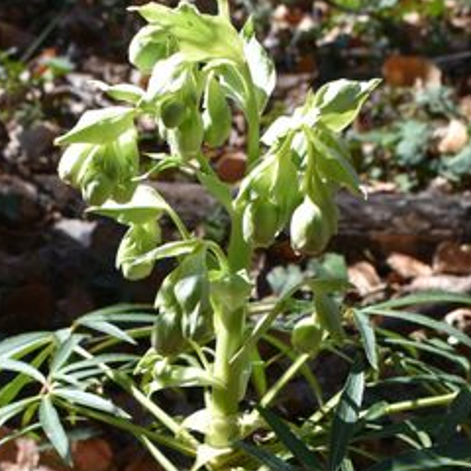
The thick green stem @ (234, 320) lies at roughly 71 cm from the camera.
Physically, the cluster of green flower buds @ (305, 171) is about 10 cm in length.
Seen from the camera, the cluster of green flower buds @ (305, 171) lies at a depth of 66 cm.
